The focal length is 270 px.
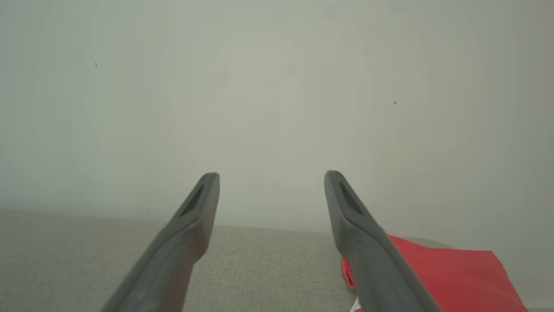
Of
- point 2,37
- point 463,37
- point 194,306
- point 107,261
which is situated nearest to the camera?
point 194,306

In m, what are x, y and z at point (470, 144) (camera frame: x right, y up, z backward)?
(0.375, 0.023, -0.500)

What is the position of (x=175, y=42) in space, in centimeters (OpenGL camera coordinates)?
(-18.1, 20.4, -49.0)

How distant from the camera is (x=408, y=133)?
1.651 ft

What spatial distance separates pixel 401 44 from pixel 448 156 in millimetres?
233

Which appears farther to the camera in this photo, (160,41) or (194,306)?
(160,41)

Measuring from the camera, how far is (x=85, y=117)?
54.1cm

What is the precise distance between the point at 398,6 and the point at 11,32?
722 mm

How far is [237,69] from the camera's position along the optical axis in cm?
49.5

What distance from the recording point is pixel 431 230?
0.55 meters

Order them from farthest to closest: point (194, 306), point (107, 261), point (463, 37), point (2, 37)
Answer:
1. point (2, 37)
2. point (463, 37)
3. point (107, 261)
4. point (194, 306)

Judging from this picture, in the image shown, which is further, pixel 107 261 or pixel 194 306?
pixel 107 261

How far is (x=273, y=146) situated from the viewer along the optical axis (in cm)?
52.9

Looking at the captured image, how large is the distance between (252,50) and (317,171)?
259 millimetres

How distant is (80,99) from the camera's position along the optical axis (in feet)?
1.74

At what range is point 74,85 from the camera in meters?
0.52

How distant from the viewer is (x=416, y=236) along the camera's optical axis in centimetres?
55.7

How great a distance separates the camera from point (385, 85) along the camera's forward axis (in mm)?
485

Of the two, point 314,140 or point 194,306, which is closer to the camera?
point 194,306

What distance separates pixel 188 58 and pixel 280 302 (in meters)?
0.43

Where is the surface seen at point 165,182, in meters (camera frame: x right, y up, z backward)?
(-0.236, -0.056, -0.565)

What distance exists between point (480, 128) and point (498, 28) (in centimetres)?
17.5

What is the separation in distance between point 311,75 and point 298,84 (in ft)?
0.09
